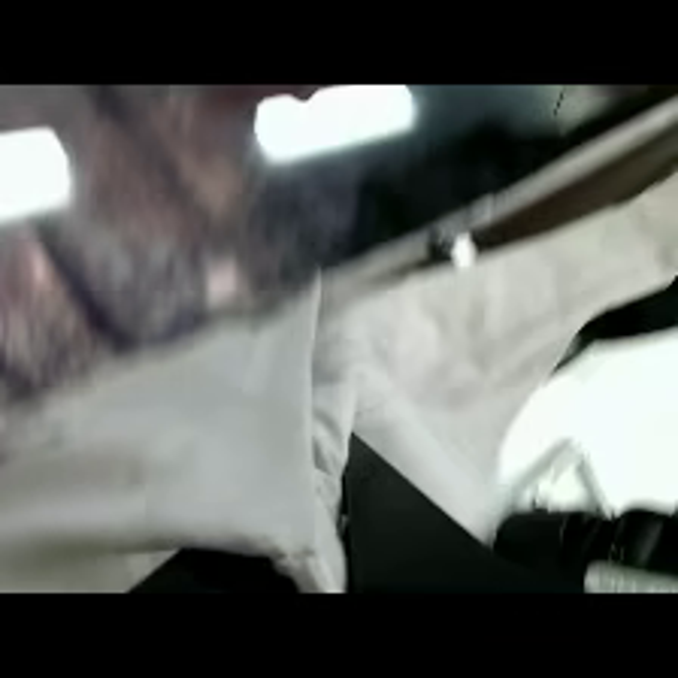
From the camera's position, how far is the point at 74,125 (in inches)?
21.67

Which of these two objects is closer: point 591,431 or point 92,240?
point 92,240

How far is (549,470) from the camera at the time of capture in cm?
78.7

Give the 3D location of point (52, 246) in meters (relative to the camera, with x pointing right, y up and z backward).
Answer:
(-0.187, 0.074, -0.516)

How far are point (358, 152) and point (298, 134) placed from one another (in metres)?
0.070

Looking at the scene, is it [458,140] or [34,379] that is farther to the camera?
[458,140]

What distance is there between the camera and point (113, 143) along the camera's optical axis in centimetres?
57.4

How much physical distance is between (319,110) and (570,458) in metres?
0.470

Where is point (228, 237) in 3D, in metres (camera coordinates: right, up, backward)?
(-0.074, 0.096, -0.617)

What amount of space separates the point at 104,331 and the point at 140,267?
63 millimetres

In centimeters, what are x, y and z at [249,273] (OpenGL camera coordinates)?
(-5.7, 6.5, -62.0)

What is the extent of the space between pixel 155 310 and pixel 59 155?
13.3 cm

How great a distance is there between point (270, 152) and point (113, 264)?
208 mm

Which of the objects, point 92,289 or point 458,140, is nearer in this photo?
point 92,289

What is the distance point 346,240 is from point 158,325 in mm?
225

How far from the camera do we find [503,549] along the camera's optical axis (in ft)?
2.212

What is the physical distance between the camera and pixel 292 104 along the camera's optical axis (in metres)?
0.704

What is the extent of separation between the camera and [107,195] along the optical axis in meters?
0.556

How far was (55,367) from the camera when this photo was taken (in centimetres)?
49.4

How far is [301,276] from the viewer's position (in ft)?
2.138

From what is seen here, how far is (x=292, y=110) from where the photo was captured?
70.6 centimetres
